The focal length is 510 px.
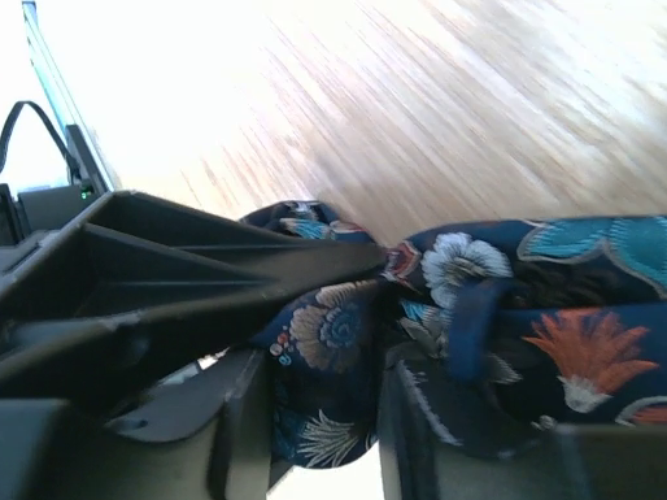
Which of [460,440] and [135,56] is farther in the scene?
[135,56]

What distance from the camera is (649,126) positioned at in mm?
86

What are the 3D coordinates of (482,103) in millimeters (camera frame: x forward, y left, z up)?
(113, -33, 32)

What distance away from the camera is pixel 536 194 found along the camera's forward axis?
107 millimetres

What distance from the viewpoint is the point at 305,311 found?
114 mm

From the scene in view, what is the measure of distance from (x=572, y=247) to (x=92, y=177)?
455mm

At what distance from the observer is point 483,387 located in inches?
3.91

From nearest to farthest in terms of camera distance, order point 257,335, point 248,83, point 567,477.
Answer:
1. point 567,477
2. point 257,335
3. point 248,83

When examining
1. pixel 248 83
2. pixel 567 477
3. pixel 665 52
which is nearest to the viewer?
pixel 567 477

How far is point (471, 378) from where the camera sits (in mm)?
99

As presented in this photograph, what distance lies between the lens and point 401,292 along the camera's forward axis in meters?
0.127

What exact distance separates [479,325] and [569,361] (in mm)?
18

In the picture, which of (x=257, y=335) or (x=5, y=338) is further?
(x=257, y=335)

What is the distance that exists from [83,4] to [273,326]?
0.374 m

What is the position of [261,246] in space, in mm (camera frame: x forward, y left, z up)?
(144, 20, 1)

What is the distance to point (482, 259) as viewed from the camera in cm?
10.7

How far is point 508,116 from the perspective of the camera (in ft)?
0.356

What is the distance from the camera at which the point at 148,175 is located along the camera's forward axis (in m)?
0.342

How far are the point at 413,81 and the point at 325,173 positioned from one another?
0.164ft

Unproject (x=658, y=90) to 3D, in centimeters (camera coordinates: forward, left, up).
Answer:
(8.4, -5.4, 2.6)

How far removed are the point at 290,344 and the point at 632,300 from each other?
2.68 inches

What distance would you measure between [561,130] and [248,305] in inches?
2.91

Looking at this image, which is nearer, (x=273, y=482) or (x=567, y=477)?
(x=567, y=477)
